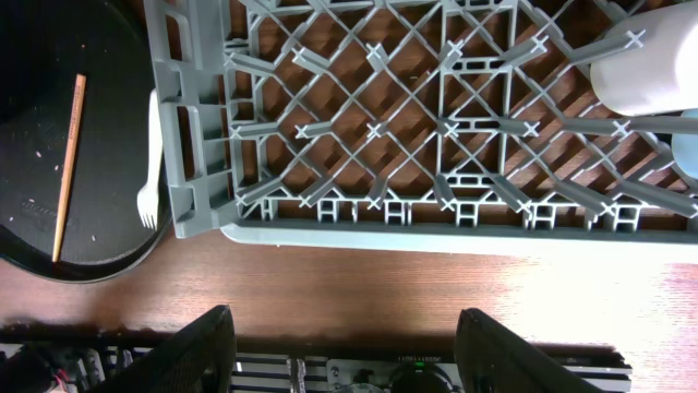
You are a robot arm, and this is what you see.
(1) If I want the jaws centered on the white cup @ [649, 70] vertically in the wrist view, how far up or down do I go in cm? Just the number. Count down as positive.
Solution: -5.1
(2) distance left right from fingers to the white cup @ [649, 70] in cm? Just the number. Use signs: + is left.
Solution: -18.8
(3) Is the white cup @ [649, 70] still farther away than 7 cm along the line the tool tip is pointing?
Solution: yes
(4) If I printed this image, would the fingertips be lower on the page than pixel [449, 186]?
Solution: yes
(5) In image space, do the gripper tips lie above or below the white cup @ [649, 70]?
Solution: below
